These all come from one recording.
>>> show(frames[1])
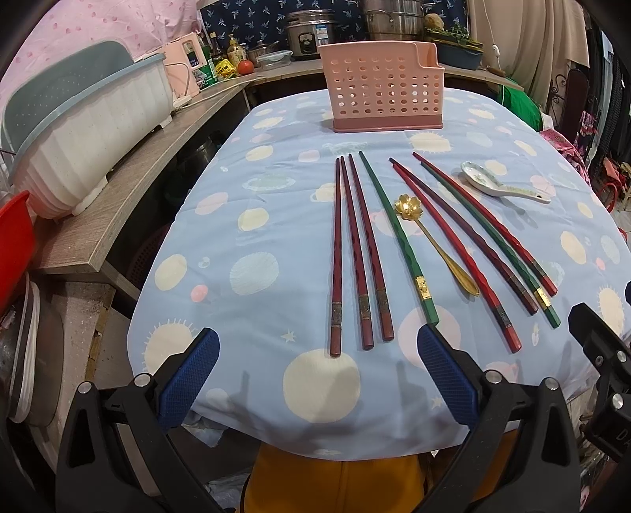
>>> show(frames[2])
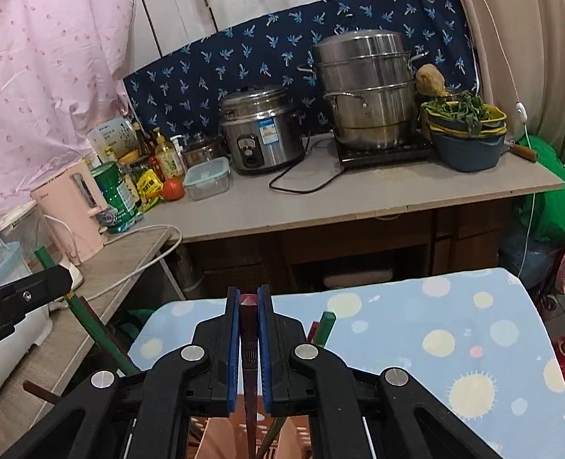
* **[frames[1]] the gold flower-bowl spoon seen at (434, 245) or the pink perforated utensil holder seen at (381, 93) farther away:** The pink perforated utensil holder
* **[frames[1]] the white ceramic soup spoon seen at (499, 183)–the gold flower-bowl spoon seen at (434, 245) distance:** 5 in
